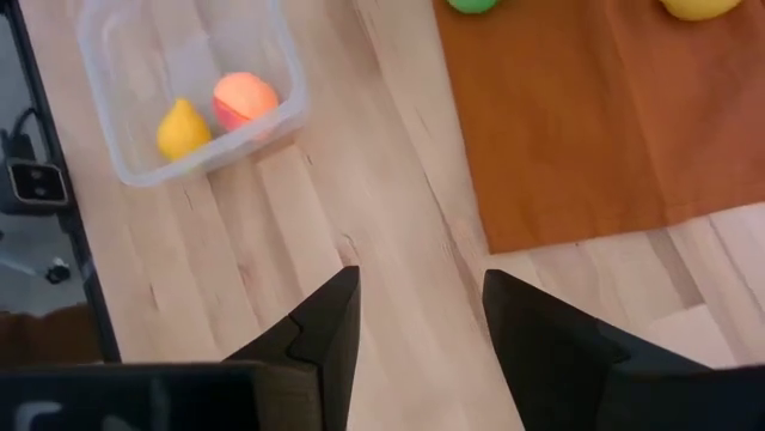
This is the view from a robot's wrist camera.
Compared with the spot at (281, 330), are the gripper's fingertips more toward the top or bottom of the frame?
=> top
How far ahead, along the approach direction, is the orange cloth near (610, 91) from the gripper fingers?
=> 19.8 cm
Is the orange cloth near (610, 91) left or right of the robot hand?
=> right
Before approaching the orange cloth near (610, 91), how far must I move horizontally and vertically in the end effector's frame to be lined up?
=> right 15.7 cm and up 4.5 cm
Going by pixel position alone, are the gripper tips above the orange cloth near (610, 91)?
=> no
